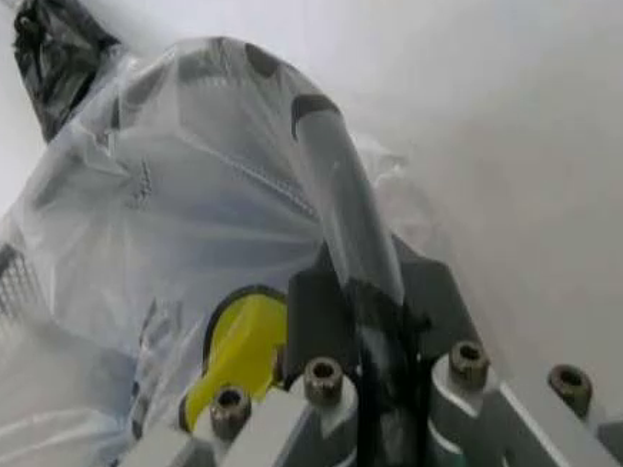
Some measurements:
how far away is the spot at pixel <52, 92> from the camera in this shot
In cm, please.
32.1 cm.

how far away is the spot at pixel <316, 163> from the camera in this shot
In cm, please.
11.0 cm.

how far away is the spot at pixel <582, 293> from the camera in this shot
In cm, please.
41.8 cm.

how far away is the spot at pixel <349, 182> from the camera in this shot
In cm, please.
10.7 cm.

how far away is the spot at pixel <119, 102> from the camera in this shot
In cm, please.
16.9 cm.

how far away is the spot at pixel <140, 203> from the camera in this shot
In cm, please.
17.8 cm.

